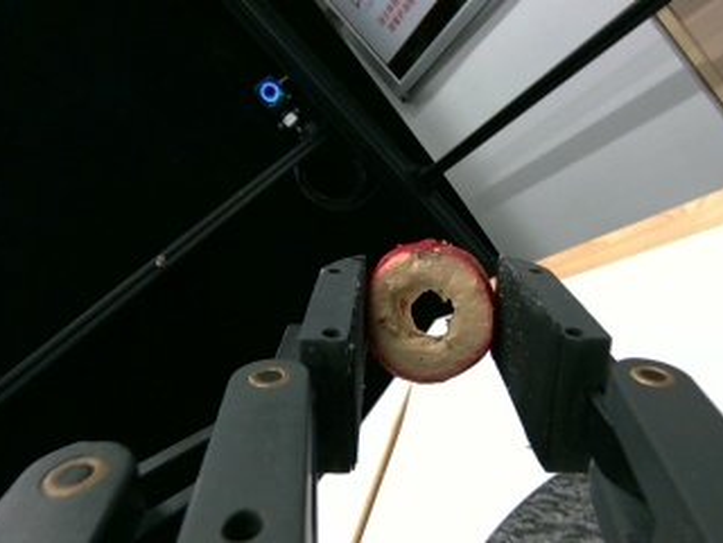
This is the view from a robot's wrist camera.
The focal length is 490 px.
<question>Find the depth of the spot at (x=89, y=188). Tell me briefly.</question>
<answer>1.22m, roughly.</answer>
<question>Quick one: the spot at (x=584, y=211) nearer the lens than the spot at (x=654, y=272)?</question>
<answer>No</answer>
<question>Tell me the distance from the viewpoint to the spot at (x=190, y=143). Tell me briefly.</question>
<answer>Its depth is about 1.35m.</answer>
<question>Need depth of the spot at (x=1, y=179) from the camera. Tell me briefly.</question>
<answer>I'd estimate 1.14m.</answer>
